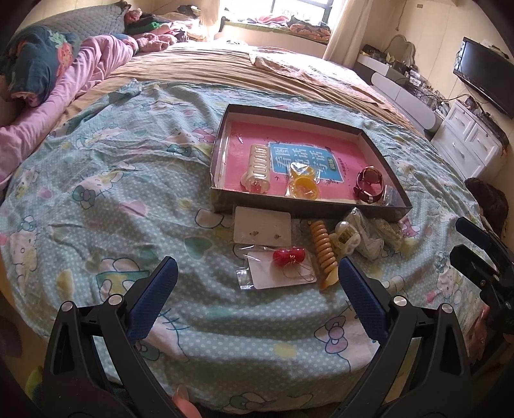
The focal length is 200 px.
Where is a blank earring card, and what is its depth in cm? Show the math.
Position in the image: (257, 227)
Edges: (233, 224), (291, 229)
Span in the image = √((291 − 233)² + (229 − 224)²) = 58 px
True span ≈ 6.5 cm
Distance from the camera = focal length × true span / span in the image = 200 × 6.5 / 58 = 22.4 cm
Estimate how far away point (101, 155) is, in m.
0.262
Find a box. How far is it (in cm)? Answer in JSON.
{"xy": [340, 150], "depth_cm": 36.8}
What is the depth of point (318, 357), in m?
0.131
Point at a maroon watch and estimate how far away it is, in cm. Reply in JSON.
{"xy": [370, 176], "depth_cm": 30.4}
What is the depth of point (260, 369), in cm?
12.1
